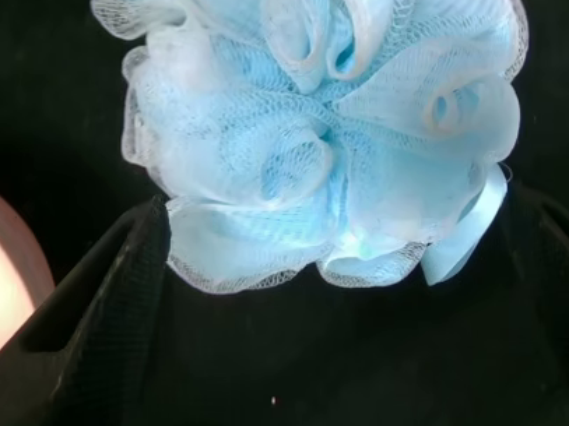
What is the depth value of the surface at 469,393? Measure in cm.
25.9 cm
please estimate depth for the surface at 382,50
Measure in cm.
11.6 cm
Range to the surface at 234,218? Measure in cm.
13.9 cm
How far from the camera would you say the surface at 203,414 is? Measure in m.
0.242 m
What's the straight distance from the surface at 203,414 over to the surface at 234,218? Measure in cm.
15.1 cm
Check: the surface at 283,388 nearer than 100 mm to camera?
No
